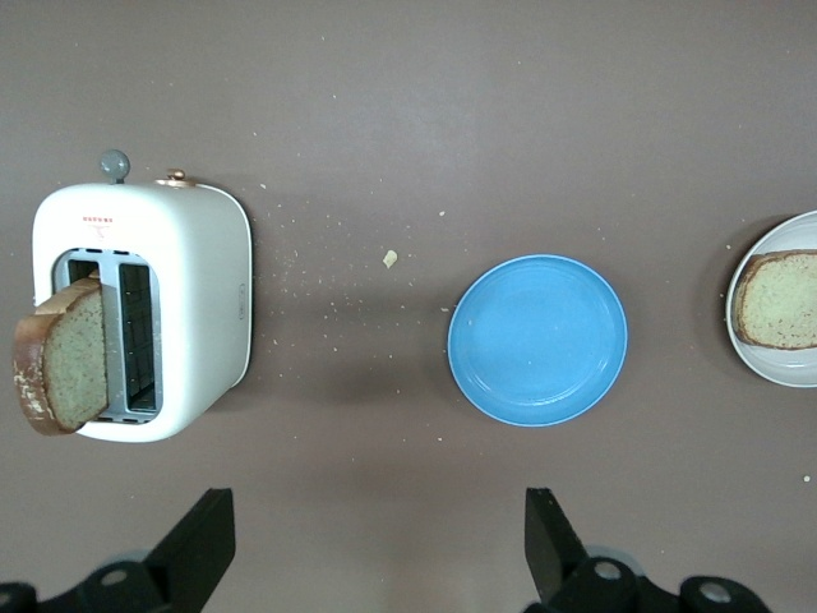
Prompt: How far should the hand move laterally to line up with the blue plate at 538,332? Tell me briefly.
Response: 15.2cm right, approximately.

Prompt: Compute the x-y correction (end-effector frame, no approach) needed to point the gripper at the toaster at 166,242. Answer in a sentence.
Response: Shift 18.6cm left and 9.8cm up.

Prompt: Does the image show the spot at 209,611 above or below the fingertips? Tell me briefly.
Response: The spot at 209,611 appears below the fingertips in the image.

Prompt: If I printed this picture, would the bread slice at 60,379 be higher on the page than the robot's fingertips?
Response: Yes.

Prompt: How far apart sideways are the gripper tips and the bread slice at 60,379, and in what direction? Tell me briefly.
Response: About 24.9cm left, I think.

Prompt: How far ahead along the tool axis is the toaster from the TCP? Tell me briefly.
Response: 23.7cm along the approach axis.

